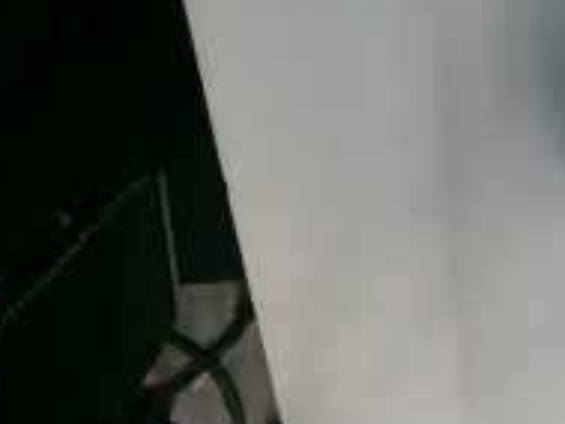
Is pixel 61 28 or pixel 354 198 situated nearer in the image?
pixel 354 198

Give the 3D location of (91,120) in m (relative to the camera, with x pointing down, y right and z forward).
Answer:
(-0.048, -0.097, 0.354)

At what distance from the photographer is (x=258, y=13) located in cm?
26.8

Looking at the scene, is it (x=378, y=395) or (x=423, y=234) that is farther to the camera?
(x=378, y=395)

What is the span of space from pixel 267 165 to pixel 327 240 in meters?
0.042

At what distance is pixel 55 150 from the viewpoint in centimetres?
36.1

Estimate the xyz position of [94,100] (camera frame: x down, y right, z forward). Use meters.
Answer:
(-0.058, -0.095, 0.351)

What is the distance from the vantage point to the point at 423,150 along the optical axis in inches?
10.71

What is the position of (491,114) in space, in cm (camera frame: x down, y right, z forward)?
(-4.1, 8.8, 26.2)

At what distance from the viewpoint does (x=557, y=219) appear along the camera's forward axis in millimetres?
270

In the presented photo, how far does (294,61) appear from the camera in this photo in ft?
0.888

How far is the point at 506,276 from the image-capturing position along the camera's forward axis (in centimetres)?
28.2

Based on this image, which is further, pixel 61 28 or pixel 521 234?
pixel 61 28

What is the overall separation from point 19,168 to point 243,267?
0.135m

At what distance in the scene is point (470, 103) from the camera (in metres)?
0.263

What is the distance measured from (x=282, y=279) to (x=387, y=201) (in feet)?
0.195

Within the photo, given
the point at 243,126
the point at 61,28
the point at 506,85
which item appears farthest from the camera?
the point at 61,28

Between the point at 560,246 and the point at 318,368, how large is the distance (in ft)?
0.408

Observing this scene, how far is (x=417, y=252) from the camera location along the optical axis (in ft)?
0.937

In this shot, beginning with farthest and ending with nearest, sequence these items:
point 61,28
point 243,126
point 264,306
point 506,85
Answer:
point 61,28, point 264,306, point 243,126, point 506,85

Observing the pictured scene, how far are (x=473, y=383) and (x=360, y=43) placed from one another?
0.539 ft

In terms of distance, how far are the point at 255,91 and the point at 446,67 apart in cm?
8.1

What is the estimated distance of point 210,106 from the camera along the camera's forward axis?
28.3 cm
